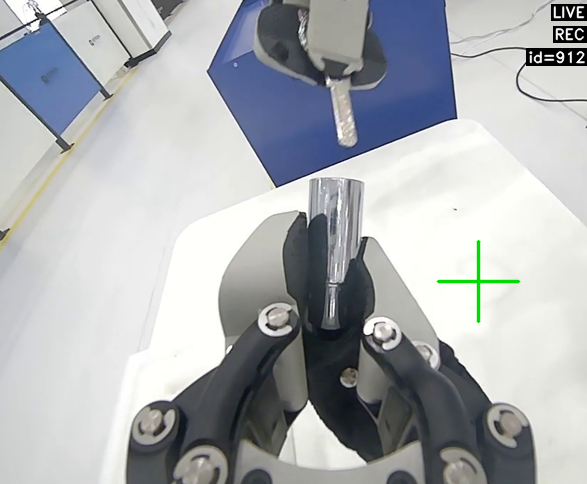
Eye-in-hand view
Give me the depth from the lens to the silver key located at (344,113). 5.7 inches
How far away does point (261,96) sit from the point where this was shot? 24.5 inches
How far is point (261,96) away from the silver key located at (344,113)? 20.7 inches
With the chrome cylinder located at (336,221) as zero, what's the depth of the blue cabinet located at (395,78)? 18.8 inches
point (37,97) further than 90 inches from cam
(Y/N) Y
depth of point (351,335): 4.2 inches
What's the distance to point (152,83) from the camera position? 181.2 inches
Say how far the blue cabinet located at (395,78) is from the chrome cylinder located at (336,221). 22.9 inches
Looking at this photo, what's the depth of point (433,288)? 15.2 inches
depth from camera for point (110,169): 119.6 inches
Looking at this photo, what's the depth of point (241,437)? 2.7 inches
